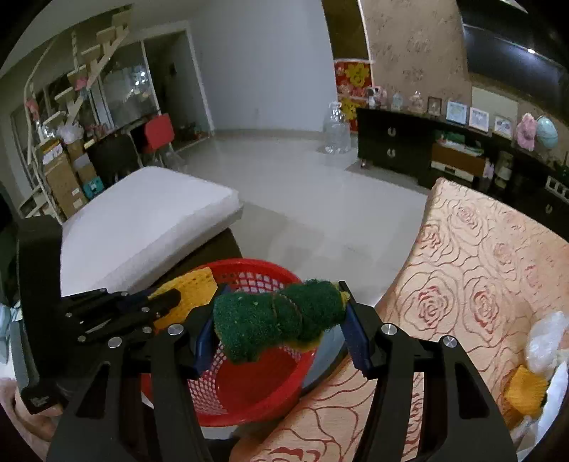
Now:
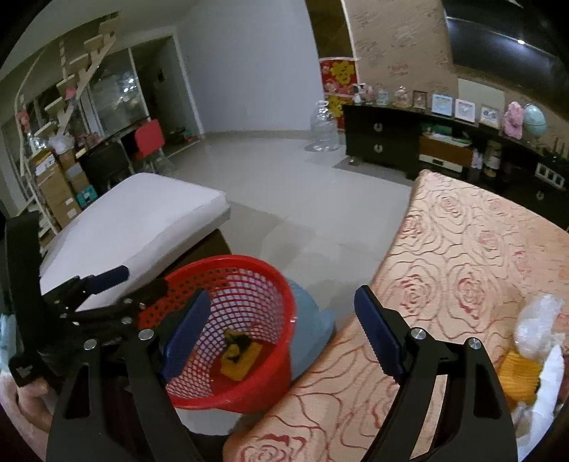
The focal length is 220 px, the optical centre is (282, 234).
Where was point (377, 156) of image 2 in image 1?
[390, 160]
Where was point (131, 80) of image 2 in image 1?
[142, 73]
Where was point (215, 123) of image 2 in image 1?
[226, 120]
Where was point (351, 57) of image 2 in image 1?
[366, 60]
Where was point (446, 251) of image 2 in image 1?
[463, 263]
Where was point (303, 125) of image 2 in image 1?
[315, 126]
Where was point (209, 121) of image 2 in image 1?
[220, 117]
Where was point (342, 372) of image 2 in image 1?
[360, 385]
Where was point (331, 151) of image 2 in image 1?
[342, 153]
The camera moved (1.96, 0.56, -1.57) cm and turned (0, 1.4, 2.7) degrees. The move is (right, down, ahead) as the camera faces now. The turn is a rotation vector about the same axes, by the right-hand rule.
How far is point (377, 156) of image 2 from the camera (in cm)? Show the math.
Same point in image 1: (390, 160)
Lens distortion: too large to triangulate
Depth ≈ 125.4 cm
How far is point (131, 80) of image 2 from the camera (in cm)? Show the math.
Same point in image 1: (142, 73)
Lens distortion: too large to triangulate
Depth ≈ 207.7 cm
